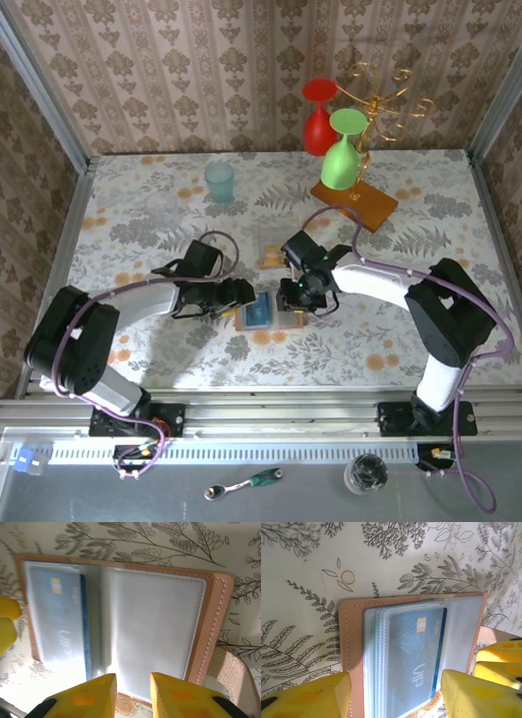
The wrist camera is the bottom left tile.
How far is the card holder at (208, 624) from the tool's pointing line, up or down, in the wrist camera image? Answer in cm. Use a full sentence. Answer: According to the wrist camera, the card holder at (208, 624) sits relative to the claw's center line at 3.3 centimetres up.
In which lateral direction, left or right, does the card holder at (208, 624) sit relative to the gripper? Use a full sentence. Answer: Relative to my fingers, the card holder at (208, 624) is on my right.
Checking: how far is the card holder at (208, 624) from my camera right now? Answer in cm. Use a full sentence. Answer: Relative to the camera, the card holder at (208, 624) sits at a depth of 8.7 centimetres.
